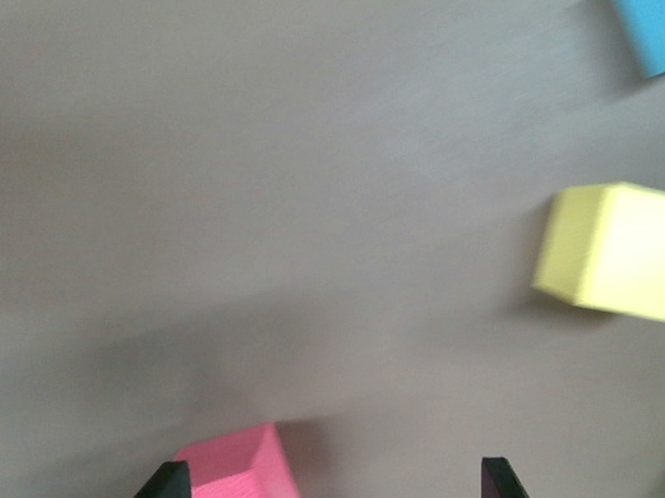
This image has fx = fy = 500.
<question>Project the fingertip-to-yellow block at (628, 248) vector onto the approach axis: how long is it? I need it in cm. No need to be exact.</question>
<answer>About 9 centimeters</answer>
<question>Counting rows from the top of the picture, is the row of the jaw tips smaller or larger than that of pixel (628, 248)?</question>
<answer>Larger</answer>
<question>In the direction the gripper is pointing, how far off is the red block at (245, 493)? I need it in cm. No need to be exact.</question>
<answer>About 8 centimeters</answer>
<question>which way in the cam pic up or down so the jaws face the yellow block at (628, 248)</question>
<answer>Up</answer>
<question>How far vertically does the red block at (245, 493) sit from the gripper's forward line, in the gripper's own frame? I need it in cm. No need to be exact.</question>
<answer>Down by 5 centimeters</answer>
